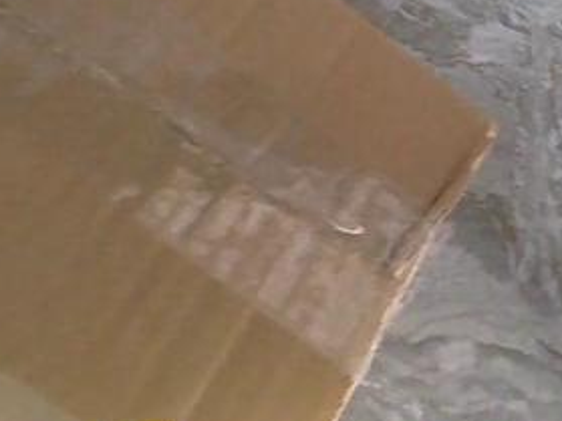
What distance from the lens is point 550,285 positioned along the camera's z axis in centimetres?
43.5

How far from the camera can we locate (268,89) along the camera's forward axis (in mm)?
209

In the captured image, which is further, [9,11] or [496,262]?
[496,262]

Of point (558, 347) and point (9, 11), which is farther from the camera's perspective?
point (558, 347)

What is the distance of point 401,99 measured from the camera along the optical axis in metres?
0.223

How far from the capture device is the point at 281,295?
0.190 metres

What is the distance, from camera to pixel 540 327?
1.387 feet

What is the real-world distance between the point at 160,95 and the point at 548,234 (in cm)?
31.4

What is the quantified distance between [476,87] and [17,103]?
1.106 ft

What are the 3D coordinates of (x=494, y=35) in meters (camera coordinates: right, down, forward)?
(0.137, -0.113, 0.490)

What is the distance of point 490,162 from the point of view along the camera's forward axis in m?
0.451

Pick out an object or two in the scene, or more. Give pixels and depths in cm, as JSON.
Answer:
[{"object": "box", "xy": [47, 123], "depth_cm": 18.6}]

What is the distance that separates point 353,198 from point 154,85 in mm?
57

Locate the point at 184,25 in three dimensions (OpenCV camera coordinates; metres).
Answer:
(-0.024, -0.048, 0.207)

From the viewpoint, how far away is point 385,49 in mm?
227

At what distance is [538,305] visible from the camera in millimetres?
427

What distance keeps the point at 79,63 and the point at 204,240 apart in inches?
2.03

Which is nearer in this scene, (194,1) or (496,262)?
(194,1)
